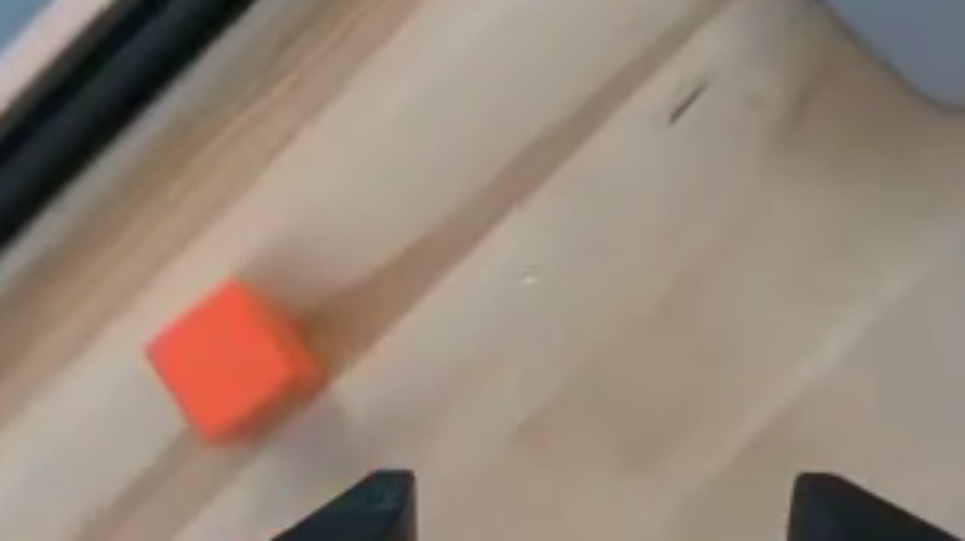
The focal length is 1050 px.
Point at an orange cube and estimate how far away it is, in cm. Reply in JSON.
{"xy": [231, 357], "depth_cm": 26.6}
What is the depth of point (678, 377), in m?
0.280
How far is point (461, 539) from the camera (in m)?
0.283
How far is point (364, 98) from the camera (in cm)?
29.4
